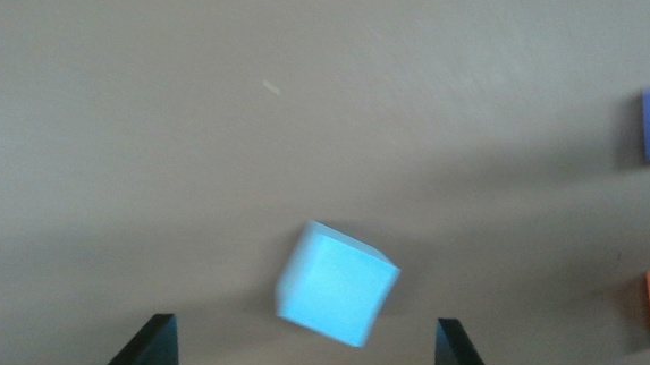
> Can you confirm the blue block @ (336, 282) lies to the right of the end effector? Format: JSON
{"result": true}
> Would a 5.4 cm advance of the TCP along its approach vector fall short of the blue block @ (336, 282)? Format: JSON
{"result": true}
